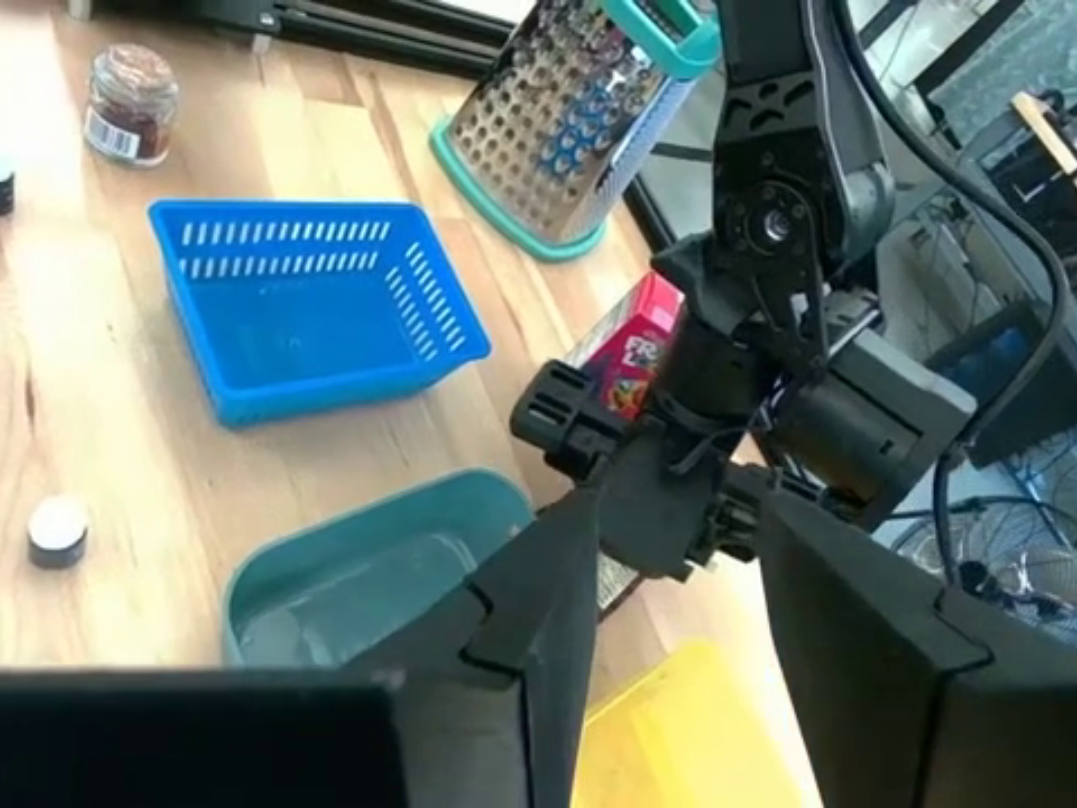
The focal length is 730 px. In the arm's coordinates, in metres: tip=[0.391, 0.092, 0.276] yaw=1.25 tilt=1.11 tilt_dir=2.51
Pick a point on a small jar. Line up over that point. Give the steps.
Small jar: at (131, 86)
Where the gripper would land: (273, 799)
Gap right in the image ≈ -0.172 m
Gap up in the image ≈ 0.309 m
Image right, in the arm's axes = (cos(yaw), sin(yaw)) = (cos(1.25), sin(1.25)) = (0.315, 0.949)
Image up, in the arm's axes = (-sin(yaw), cos(yaw)) = (-0.949, 0.315)
Move = gap right × image right + gap up × image up = -0.172 × (0.315, 0.949) + 0.309 × (-0.949, 0.315) = (-0.347, -0.066) m
New position = tip + move = (0.391, 0.092) + (-0.347, -0.066) = (0.044, 0.026) m
Distance to move = √((-0.347)² + (-0.066)²) = 0.353 m
Lined up before moving (within 0.02 m)? 0.353 ≥ 0.02, so no
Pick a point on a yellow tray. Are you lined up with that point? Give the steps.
Yellow tray: at (678, 748)
Where the gripper would land: (273, 799)
Gap right in the image ≈ 0.219 m
Gap up in the image ≈ 0.048 m
Image right, in the arm's axes = (cos(yaw), sin(yaw)) = (cos(1.25), sin(1.25)) = (0.315, 0.949)
Image up, in the arm's axes = (-sin(yaw), cos(yaw)) = (-0.949, 0.315)
Move = gap right × image right + gap up × image up = 0.219 × (0.315, 0.949) + 0.048 × (-0.949, 0.315) = (0.023, 0.223) m
New position = tip + move = (0.391, 0.092) + (0.023, 0.223) = (0.414, 0.315) m
Distance to move = √(0.023² + 0.223²) = 0.224 m
Lined up (within 0.02 m)? 0.224 ≥ 0.02, so no
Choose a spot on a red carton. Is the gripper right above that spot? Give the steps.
Red carton: at (618, 351)
Where the gripper would land: (273, 799)
Gap right in the image ≈ 0.113 m
Gap up in the image ≈ 0.239 m
Image right, in the arm's axes = (cos(yaw), sin(yaw)) = (cos(1.25), sin(1.25)) = (0.315, 0.949)
Image up, in the arm's axes = (-sin(yaw), cos(yaw)) = (-0.949, 0.315)
Move = gap right × image right + gap up × image up = 0.113 × (0.315, 0.949) + 0.239 × (-0.949, 0.315) = (-0.191, 0.183) m
New position = tip + move = (0.391, 0.092) + (-0.191, 0.183) = (0.200, 0.275) m
Distance to move = √((-0.191)² + 0.183²) = 0.265 m
Lined up (within 0.02 m)? 0.265 ≥ 0.02, so no
